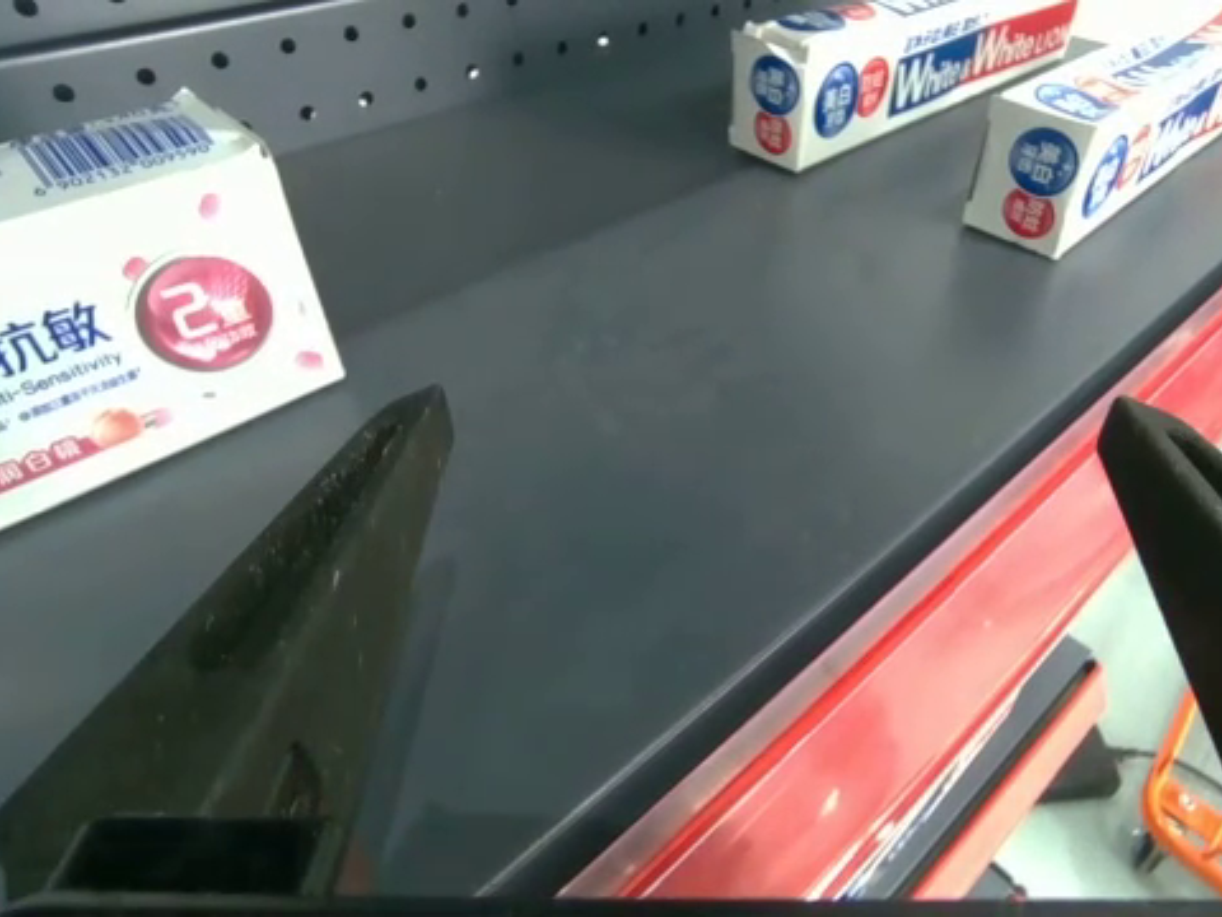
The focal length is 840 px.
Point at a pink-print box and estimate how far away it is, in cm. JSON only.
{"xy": [75, 319], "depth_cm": 18.1}
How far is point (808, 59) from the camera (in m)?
0.298
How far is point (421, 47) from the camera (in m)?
0.370
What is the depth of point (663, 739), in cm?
15.5
